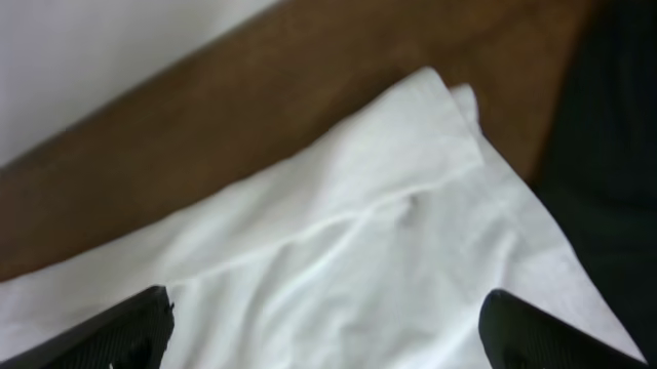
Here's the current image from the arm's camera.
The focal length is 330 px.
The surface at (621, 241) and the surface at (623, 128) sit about 3 inches from each other.
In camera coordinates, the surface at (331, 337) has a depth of 9 inches.
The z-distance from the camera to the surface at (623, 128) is 8 inches.
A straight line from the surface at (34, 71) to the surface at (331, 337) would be 11 inches long.
